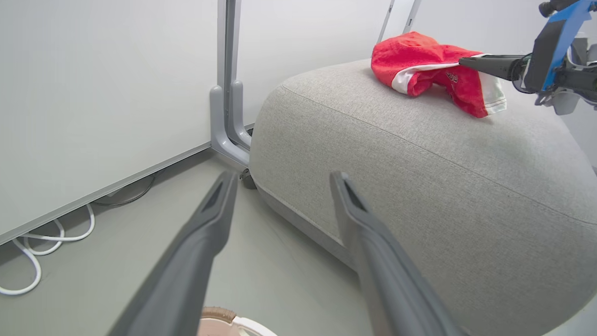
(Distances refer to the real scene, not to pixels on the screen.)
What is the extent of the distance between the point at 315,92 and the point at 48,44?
413 mm

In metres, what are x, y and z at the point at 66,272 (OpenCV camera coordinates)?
(-0.433, 0.196, 0.432)

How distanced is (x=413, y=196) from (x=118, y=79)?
0.537 meters

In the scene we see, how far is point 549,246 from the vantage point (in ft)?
0.887

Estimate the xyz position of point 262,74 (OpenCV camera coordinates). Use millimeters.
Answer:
(-114, -294, 765)

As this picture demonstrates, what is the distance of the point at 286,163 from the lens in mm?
462

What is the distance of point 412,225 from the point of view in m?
0.351

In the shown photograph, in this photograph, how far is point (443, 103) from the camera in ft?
1.321

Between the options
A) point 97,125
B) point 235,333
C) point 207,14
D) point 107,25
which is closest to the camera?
point 235,333

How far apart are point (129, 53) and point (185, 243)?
51.0 centimetres

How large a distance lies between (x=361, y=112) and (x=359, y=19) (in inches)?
38.13

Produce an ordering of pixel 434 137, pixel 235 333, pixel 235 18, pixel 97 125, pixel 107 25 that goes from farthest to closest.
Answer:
pixel 235 18, pixel 97 125, pixel 107 25, pixel 434 137, pixel 235 333

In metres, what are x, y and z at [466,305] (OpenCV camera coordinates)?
(0.233, 0.192, 0.343)

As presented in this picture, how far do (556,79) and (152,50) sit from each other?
24.05 inches

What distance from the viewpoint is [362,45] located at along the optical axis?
4.251 ft

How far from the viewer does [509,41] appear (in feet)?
3.381

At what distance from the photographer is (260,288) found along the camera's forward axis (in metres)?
0.484

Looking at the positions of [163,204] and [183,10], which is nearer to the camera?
[183,10]

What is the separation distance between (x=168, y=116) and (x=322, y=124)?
1.248 ft

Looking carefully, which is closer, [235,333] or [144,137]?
[235,333]

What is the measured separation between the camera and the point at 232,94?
0.692 meters

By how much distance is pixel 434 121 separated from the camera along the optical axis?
36.0cm

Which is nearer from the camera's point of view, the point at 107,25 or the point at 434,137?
the point at 434,137
